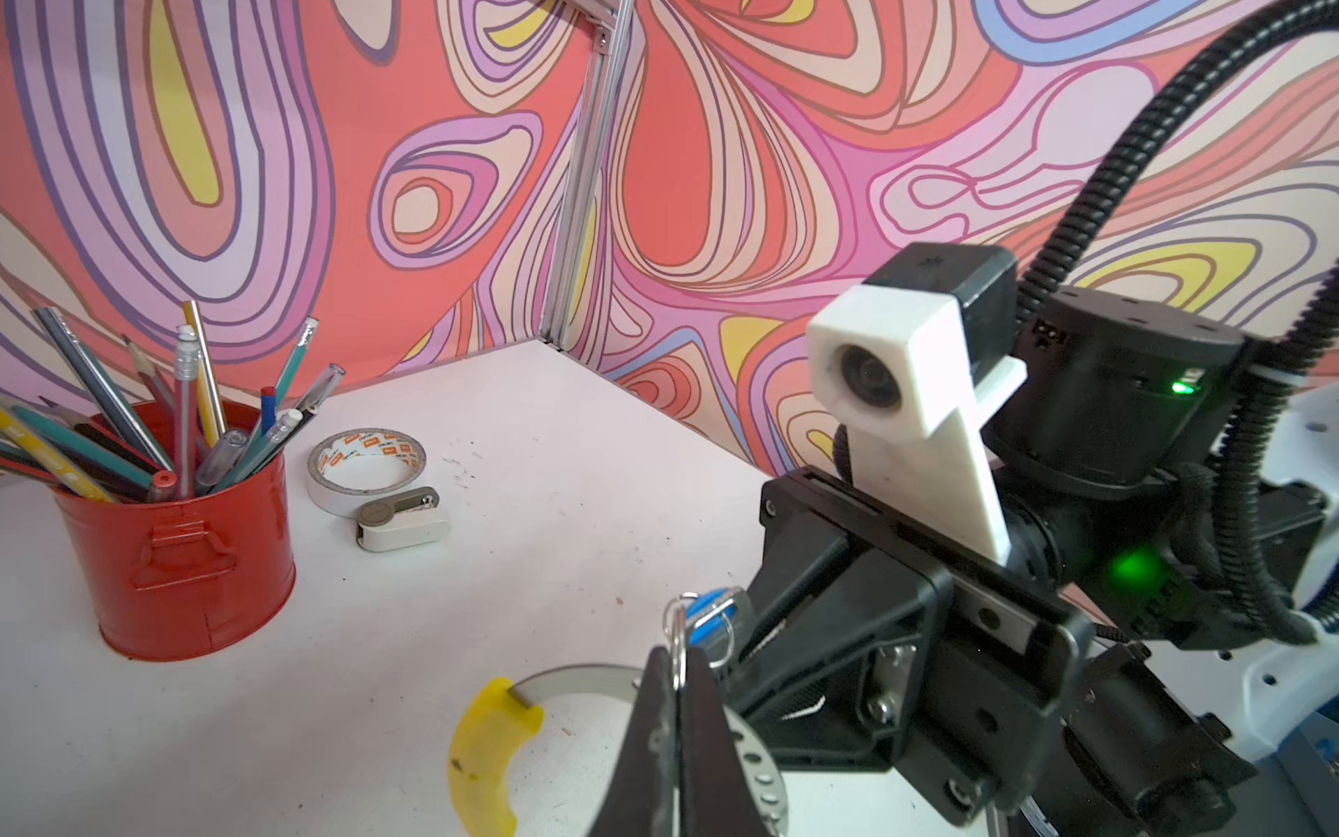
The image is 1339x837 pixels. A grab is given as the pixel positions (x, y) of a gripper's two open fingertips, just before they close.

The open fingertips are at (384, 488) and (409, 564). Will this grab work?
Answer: Yes

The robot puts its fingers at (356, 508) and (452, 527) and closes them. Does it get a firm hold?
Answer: No

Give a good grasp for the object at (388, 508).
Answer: [[395, 475], [441, 470]]

